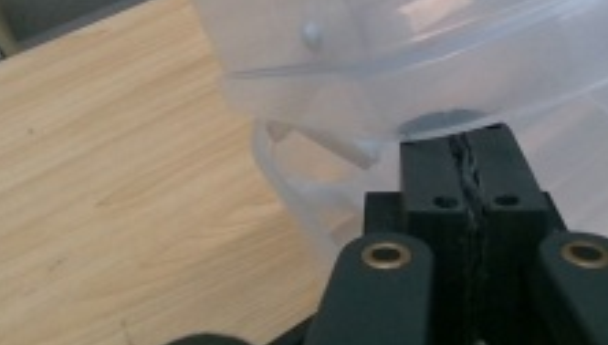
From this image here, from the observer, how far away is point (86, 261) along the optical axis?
1.102 feet

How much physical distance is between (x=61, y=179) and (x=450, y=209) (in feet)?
1.117

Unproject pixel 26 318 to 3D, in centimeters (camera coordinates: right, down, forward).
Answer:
(-13.6, 7.2, 32.1)

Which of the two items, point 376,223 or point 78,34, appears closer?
point 376,223

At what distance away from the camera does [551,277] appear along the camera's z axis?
6.7 centimetres

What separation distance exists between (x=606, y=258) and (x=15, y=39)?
1.709 meters

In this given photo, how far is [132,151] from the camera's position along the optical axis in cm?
38.3

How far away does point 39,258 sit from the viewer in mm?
344

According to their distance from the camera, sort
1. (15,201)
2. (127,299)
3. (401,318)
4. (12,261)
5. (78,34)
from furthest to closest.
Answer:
(78,34) → (15,201) → (12,261) → (127,299) → (401,318)

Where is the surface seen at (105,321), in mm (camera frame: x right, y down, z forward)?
(-95, 72, 311)

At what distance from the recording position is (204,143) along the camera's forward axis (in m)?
0.377

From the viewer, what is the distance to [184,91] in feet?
1.349

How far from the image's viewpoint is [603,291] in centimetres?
6.3

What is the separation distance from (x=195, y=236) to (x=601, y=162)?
223mm

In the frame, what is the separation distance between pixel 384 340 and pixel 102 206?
32.3 centimetres

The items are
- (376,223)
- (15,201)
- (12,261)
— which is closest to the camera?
(376,223)

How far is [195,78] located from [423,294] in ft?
1.217

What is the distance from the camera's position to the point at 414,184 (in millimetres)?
86

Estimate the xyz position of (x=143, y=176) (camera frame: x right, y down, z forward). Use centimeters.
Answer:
(-9.3, 0.1, 36.8)

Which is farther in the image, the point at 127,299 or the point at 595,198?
the point at 127,299

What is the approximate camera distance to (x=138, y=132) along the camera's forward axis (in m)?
0.393

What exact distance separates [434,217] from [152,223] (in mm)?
285

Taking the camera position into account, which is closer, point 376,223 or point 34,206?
point 376,223
